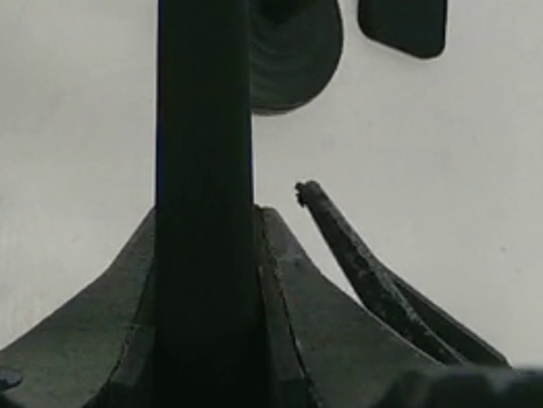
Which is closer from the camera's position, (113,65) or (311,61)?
(113,65)

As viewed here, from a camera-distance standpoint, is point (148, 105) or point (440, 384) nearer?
point (440, 384)

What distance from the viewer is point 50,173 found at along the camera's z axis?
1.291ft

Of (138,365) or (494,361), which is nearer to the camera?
(138,365)

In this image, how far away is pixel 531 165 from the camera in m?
0.642

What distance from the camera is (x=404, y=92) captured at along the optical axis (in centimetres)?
55.7

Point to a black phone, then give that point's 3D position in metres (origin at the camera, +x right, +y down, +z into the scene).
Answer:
(202, 96), at (-0.009, -0.014, 0.105)

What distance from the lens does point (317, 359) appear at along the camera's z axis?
0.083 m

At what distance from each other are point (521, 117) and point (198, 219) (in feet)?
1.908

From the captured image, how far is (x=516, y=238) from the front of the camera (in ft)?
2.044

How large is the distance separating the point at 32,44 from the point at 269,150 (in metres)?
0.154

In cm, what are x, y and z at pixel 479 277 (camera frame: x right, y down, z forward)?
(14.6, 5.1, 59.3)

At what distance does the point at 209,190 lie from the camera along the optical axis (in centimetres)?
10.0

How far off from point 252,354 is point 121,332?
1.5cm

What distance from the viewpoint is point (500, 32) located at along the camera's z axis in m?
0.631

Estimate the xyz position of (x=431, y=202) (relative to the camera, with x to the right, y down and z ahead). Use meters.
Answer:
(0.109, -0.002, 0.567)

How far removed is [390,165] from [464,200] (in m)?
0.079

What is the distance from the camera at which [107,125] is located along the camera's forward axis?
1.359 feet
